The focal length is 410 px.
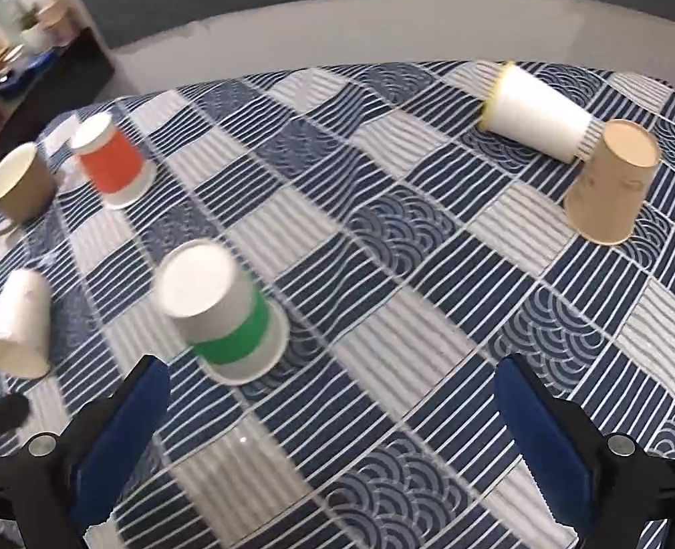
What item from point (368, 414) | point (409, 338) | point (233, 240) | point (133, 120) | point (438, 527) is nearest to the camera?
point (438, 527)

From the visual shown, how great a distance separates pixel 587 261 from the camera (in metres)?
0.29

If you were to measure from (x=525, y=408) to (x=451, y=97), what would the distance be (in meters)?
0.39

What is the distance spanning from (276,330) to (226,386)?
0.06 m

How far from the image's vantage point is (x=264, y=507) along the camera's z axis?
0.24 meters

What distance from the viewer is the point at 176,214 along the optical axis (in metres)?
0.39

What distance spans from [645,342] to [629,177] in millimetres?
122

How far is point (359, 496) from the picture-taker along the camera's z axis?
23.6cm

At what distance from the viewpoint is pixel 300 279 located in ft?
1.06

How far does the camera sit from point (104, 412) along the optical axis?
3.18 inches

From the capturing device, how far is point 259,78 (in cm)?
48.1

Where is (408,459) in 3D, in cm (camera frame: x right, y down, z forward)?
(4.6, 11.9, 24.4)

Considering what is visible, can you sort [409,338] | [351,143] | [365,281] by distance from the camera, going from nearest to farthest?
[409,338]
[365,281]
[351,143]

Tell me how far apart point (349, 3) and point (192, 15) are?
0.29 metres

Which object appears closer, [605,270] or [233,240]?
[605,270]

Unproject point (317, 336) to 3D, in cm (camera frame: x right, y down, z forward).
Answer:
(-1.5, 4.5, 29.8)

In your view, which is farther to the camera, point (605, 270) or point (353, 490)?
point (605, 270)

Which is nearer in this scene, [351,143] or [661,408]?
[661,408]

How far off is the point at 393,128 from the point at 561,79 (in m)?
0.22

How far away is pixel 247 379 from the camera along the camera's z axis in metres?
0.28

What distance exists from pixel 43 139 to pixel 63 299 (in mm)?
379

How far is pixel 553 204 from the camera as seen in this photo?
1.041ft

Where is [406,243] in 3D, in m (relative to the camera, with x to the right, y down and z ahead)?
(0.055, -0.025, 0.324)
